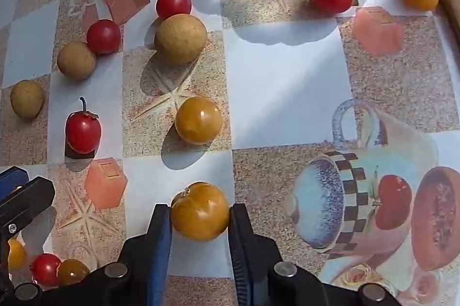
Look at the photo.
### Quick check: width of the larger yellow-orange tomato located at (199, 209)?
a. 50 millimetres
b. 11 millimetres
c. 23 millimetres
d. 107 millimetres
c

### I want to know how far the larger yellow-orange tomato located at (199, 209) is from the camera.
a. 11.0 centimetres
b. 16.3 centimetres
a

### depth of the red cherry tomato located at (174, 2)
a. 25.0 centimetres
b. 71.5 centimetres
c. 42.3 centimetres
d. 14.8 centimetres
d

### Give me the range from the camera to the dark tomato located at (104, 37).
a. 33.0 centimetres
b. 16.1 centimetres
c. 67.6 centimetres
b

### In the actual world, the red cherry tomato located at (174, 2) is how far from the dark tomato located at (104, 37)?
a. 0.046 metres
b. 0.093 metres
a

